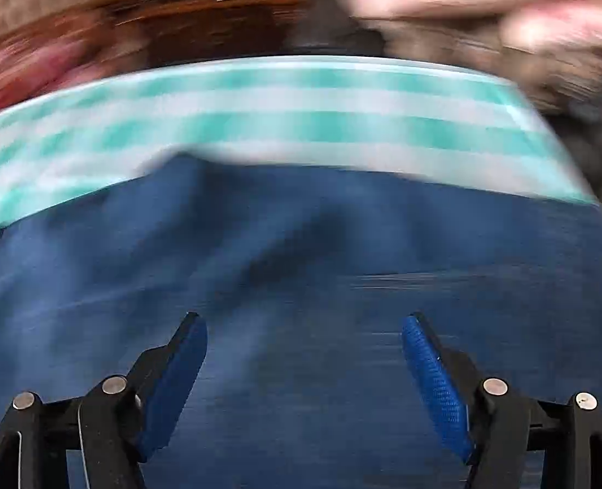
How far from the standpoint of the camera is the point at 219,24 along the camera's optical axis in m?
0.86

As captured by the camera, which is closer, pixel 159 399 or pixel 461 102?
pixel 159 399

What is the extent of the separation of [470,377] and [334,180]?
0.17m

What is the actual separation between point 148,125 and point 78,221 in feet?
0.50

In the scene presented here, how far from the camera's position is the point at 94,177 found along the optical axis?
28.0 centimetres

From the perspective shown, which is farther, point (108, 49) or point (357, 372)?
point (108, 49)

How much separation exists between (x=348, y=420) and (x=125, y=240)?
0.602ft

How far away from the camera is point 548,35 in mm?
465

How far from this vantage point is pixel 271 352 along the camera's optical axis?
0.552 feet

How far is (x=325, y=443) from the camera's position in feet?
0.45

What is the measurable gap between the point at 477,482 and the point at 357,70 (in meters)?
0.44

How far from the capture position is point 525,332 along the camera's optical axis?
0.476 ft

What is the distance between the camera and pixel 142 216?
219mm

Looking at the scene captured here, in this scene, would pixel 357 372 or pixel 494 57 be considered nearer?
pixel 357 372

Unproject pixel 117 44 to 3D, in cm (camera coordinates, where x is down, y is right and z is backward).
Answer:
(-71.0, -66.3, -91.6)

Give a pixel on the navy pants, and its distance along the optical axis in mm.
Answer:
[302,308], 181 mm

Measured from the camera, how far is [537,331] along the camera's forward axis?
0.14 meters

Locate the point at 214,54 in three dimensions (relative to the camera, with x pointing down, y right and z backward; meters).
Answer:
(-0.606, -0.280, -0.928)
